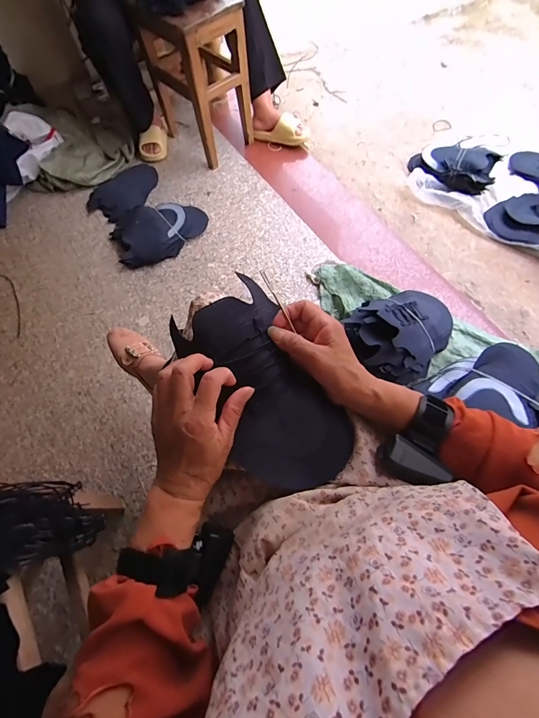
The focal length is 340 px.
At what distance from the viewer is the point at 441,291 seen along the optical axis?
3.345 feet

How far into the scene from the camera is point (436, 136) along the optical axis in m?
1.478

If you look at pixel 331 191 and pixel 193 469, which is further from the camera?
pixel 331 191

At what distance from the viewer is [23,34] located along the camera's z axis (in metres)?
1.605

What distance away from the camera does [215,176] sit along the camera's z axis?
1.283m

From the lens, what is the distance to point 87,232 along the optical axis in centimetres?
119.3

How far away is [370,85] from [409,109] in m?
0.235

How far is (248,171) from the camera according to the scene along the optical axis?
1.295 meters

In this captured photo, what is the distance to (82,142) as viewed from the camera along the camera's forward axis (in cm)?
134.1

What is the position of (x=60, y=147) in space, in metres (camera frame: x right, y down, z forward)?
(-0.797, -0.807, 1.303)

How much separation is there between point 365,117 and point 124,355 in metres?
1.549

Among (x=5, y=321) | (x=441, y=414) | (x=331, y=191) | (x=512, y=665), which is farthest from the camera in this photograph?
(x=331, y=191)

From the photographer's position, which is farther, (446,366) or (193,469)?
(446,366)

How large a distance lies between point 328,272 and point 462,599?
92.8cm

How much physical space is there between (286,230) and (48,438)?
0.943 meters

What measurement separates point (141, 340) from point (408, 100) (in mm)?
1675

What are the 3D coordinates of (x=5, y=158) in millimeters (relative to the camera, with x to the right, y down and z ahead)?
(-935, -711, 1210)

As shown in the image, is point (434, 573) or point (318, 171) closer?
point (434, 573)

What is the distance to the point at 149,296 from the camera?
1.066 m

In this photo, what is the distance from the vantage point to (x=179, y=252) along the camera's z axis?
1.128 m

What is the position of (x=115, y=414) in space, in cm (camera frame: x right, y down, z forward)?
(-41.3, 14.9, 91.5)

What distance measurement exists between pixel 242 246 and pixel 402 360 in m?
0.633

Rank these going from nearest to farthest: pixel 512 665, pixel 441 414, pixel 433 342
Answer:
pixel 512 665
pixel 441 414
pixel 433 342
